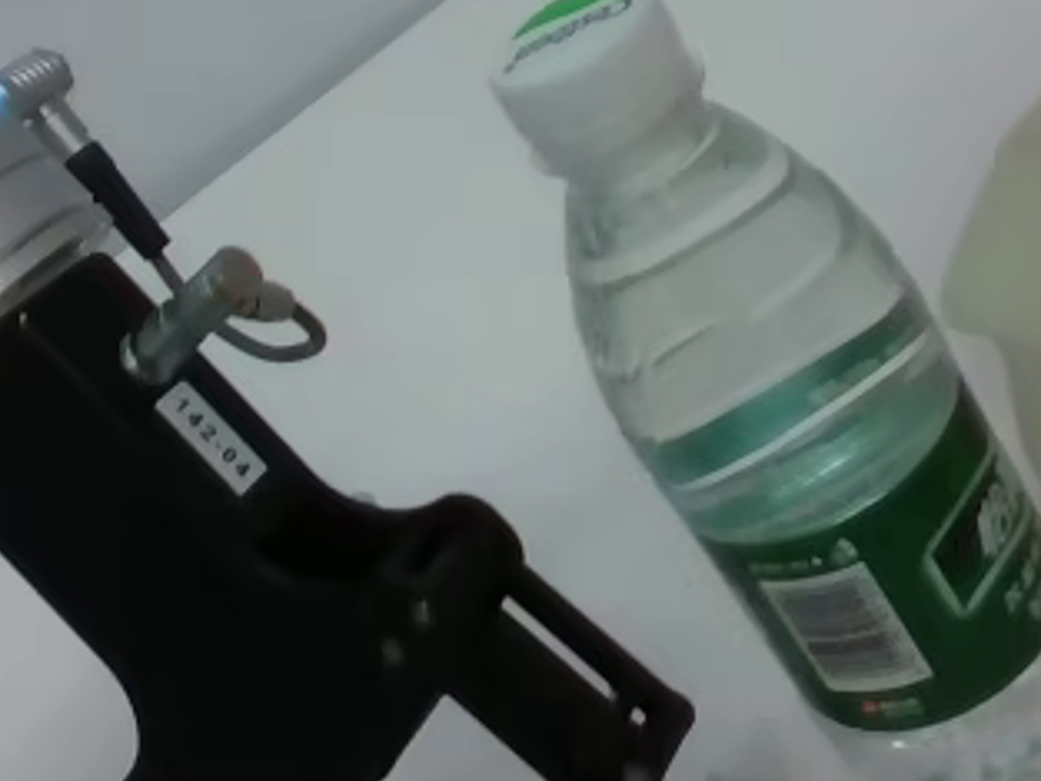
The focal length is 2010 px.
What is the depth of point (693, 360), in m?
0.349
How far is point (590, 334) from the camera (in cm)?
36.3
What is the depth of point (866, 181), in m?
0.596
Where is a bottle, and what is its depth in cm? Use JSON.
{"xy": [796, 460], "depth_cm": 35.3}
